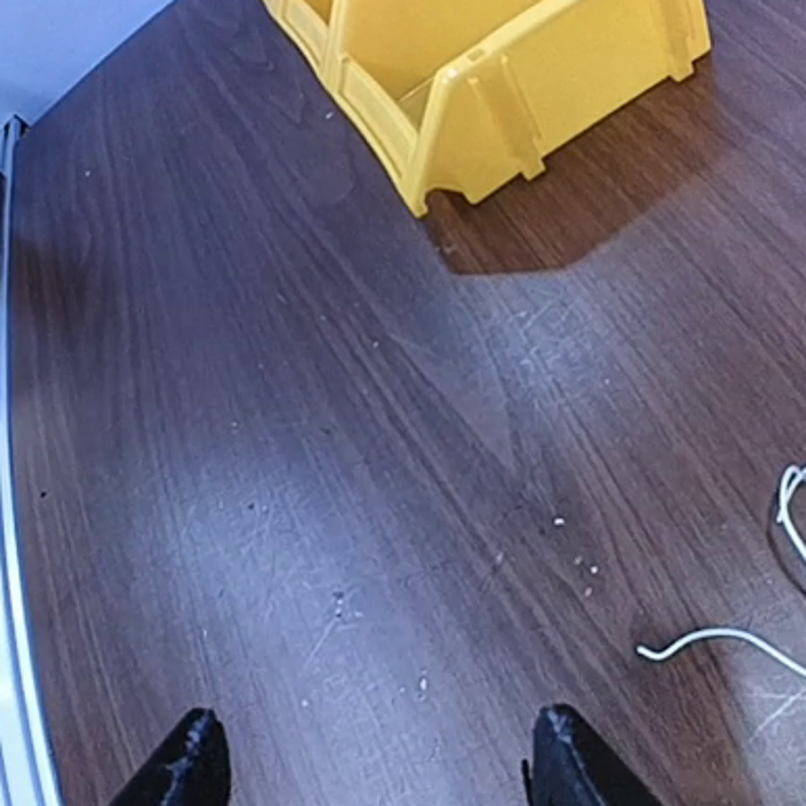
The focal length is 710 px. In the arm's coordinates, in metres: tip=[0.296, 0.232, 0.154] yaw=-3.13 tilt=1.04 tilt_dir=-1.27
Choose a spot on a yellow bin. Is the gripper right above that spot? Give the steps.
Yellow bin: pixel (475, 13)
Going straight down, the gripper lands at: (575, 744)
Gap right in the image: about 0.016 m (measured parallel to the ground, though from here the point appears left of the landing spot)
Gap up in the image: about 0.346 m
Image right, in the arm's axes = (cos(yaw), sin(yaw)) = (cos(-3.13), sin(-3.13)) = (-1.000, -0.012)
Image up, in the arm's axes = (-sin(yaw), cos(yaw)) = (0.012, -1.000)
Move = gap right * image right + gap up * image up = 0.016 * (-1.000, -0.012) + 0.346 * (0.012, -1.000) = (-0.012, -0.346) m
New position = tip + move = (0.296, 0.232) + (-0.012, -0.346) = (0.284, -0.114) m
Length of the move = sqrt((-0.012)^2 + (-0.346)^2) = 0.346 m
Lined up (within 0.02 m)? 0.346 >= 0.02, so no
